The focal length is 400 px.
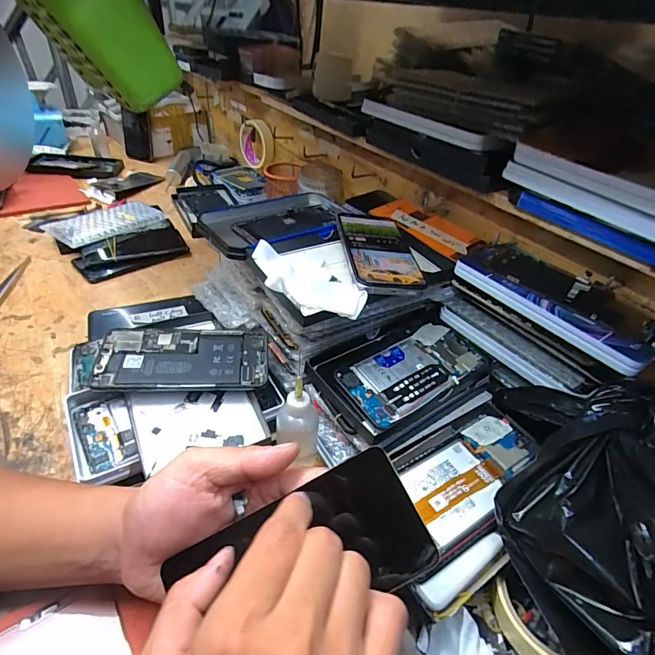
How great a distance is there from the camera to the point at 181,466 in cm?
23.6

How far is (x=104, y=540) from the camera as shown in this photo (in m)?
0.240

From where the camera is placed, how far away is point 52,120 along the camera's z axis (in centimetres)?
86.4

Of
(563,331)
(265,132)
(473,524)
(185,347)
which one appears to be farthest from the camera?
(265,132)

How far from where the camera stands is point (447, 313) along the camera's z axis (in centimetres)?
45.3

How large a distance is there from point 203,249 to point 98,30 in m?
0.369

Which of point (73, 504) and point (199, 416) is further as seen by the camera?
point (199, 416)

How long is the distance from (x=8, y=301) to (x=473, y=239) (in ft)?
1.929

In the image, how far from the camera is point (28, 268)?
56.5cm

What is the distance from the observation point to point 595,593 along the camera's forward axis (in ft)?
0.713

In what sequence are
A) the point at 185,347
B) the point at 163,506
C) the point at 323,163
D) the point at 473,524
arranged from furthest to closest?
the point at 323,163, the point at 185,347, the point at 473,524, the point at 163,506

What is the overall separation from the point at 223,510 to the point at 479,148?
1.217 ft

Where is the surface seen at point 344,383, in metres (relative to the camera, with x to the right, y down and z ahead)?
(0.016, 0.052, 0.370)

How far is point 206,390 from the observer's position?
368mm

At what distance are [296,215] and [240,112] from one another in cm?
50.7

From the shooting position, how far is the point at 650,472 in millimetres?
205

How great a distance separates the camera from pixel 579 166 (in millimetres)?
295

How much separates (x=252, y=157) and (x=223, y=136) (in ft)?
0.598

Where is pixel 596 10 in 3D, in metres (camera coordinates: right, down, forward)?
(0.213, -0.251, 0.314)

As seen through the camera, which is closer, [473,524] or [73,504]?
[73,504]

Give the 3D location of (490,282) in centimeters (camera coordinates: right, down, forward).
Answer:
(15.7, -4.3, 38.1)

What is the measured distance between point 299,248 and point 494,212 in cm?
23.6

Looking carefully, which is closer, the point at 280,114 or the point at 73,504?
the point at 73,504
